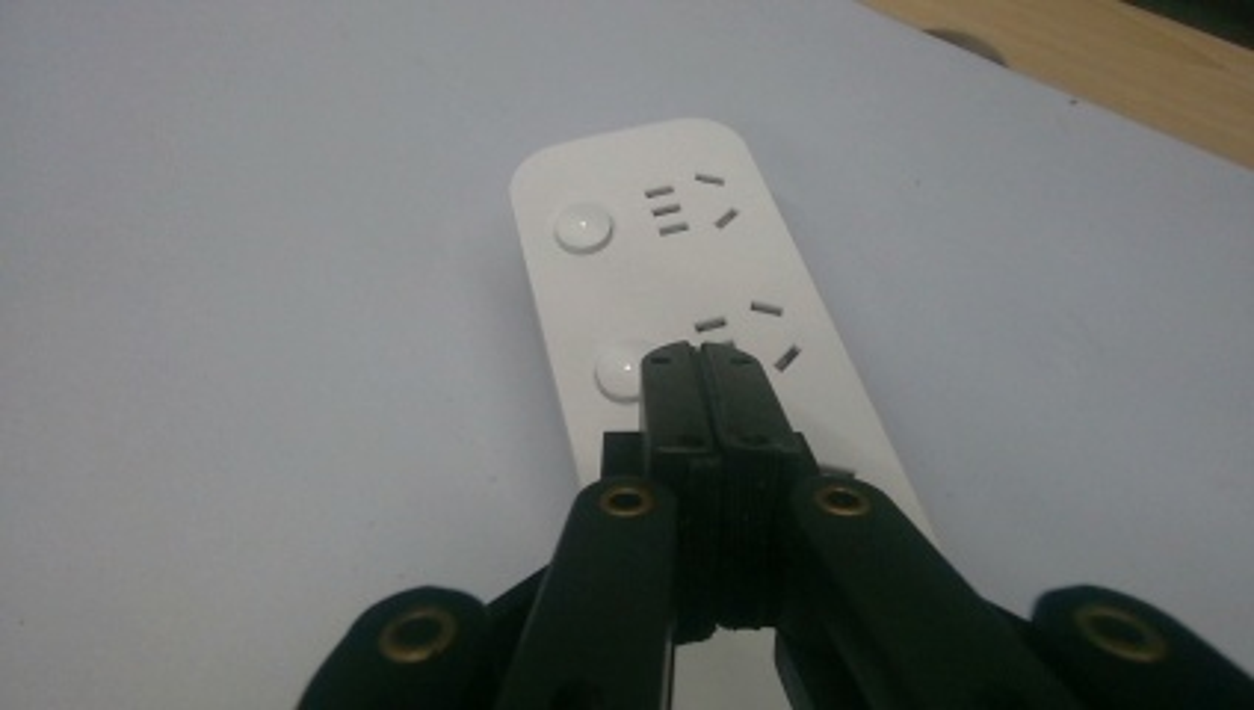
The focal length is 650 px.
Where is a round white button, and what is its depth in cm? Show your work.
Pixel: (587, 223)
Endpoints: (554, 229), (610, 229)
Apparent size = 610 - 554 = 56 px
Actual size ≈ 1.4 cm
Distance = focal length * actual size / apparent size = 650 * 1.4 / 56 = 16.2 cm
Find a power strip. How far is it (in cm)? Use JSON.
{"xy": [661, 249], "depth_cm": 16.2}
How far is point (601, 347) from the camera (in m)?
0.149
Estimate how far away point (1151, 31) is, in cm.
26.2
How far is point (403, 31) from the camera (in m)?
0.249
